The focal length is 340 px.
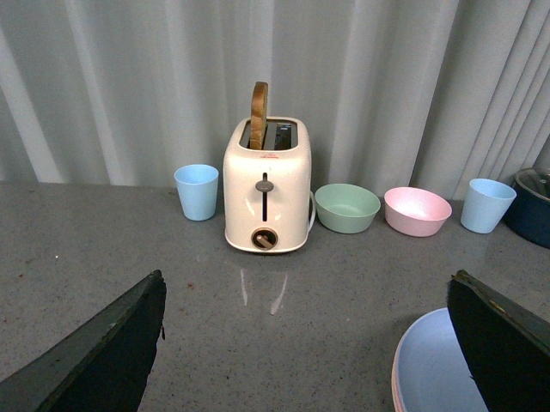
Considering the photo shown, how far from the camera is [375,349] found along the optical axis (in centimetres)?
40.5

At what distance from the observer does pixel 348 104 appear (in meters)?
0.63

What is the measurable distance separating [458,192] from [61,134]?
0.83m

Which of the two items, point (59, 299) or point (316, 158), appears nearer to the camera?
point (59, 299)

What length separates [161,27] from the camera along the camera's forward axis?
55.9 cm

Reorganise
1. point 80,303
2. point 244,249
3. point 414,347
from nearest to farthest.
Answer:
point 414,347 → point 80,303 → point 244,249

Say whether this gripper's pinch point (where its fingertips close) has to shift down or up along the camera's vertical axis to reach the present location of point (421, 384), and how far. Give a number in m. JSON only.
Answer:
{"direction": "down", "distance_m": 0.160}

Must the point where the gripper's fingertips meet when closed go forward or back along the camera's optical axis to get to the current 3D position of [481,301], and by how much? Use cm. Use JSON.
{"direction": "back", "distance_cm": 1.8}

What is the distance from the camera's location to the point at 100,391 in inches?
2.69

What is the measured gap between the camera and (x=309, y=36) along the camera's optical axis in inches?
23.61

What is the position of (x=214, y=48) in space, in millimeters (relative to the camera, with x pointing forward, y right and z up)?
(605, -107, 289)

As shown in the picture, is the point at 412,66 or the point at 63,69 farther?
the point at 63,69

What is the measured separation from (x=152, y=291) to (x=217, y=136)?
63.3 centimetres

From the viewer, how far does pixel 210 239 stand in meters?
0.58

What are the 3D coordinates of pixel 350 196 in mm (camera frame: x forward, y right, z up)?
(679, 149, 28)

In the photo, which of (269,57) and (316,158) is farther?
(316,158)

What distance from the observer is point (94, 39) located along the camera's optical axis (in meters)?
0.57

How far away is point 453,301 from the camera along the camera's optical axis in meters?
0.10

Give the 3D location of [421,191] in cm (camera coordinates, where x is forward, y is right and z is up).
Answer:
(66.8, 28.7, 3.8)

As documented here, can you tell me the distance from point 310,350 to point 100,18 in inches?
23.84

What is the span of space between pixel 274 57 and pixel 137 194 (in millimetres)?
385

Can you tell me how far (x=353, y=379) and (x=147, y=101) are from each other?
585 millimetres

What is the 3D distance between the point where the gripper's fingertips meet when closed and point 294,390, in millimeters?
306

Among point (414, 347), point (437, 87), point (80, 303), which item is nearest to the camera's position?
point (414, 347)

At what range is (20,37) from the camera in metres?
0.58

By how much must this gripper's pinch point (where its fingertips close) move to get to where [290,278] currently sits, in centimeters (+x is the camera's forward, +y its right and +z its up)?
(40.5, 1.5, -7.8)

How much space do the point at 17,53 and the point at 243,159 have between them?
18.30 inches
